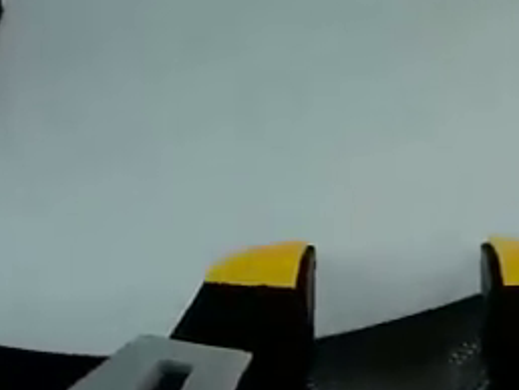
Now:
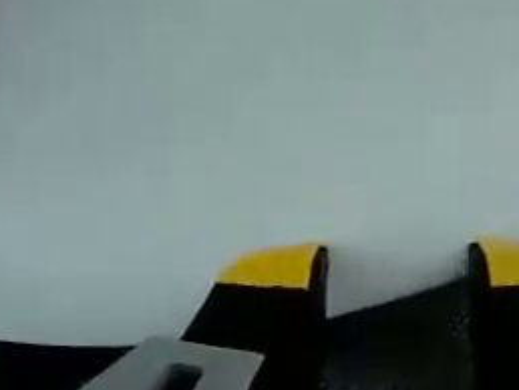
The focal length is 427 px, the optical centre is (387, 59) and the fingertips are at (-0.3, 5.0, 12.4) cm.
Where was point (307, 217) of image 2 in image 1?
[301, 229]
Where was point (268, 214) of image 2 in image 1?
[266, 231]
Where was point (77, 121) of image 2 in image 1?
[83, 140]
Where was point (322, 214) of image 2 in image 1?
[317, 227]
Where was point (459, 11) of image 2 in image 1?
[447, 65]
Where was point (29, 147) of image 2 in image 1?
[33, 161]
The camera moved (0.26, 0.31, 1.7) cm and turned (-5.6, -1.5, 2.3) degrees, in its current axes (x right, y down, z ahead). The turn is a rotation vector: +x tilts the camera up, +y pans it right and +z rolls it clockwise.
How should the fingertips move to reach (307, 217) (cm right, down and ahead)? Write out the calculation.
In image 1: (301, 229)
Lens distortion: too large to triangulate
Estimated depth ≈ 13.1 cm
Right of the camera ≈ -2.6 cm
Down from the camera ≈ 5.2 cm
Offset = (right, down, depth) - fingertips = (-2.6, 5.2, 13.1) - (-0.3, 5.0, 12.4) = (-2.3, 0.2, 0.7) cm
Between the fingers? maybe
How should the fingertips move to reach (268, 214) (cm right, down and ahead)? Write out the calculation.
In image 1: (266, 231)
Lens distortion: too large to triangulate
Estimated depth ≈ 13.2 cm
Right of the camera ≈ -4.0 cm
Down from the camera ≈ 5.2 cm
Offset = (right, down, depth) - fingertips = (-4.0, 5.2, 13.2) - (-0.3, 5.0, 12.4) = (-3.7, 0.2, 0.8) cm
Between the fingers? maybe
